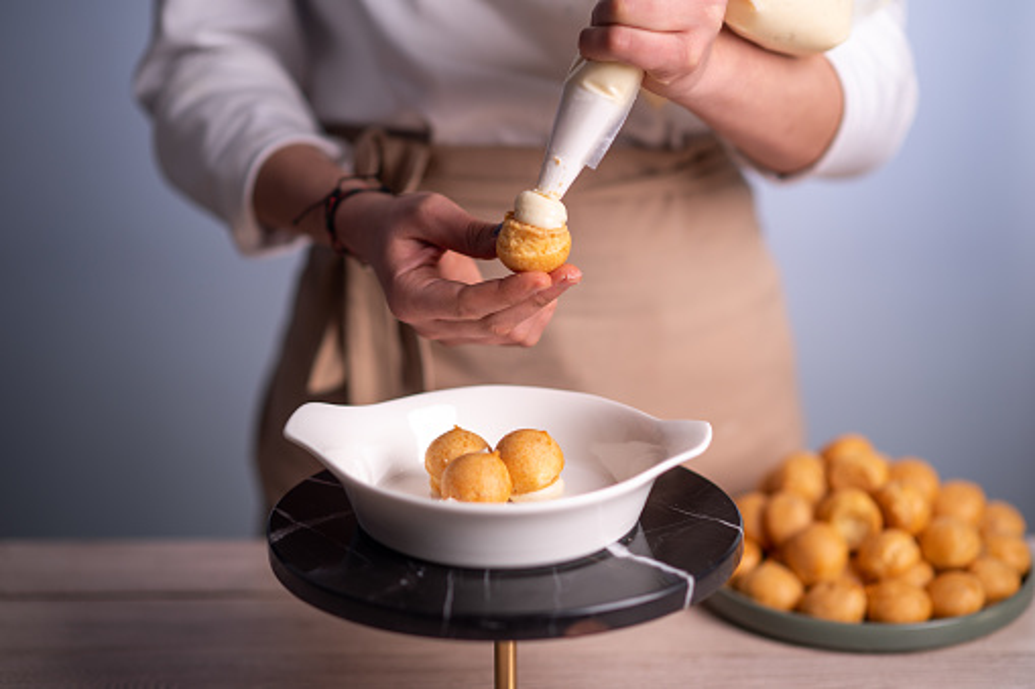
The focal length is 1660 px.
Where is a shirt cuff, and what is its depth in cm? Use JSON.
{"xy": [245, 214], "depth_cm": 114.4}
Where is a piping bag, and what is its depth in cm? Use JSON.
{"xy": [586, 120], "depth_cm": 84.7}
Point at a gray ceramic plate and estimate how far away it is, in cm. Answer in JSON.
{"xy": [867, 629], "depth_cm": 101.7}
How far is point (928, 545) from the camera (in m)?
1.073
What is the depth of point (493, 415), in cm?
93.2
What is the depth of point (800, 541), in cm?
106.2
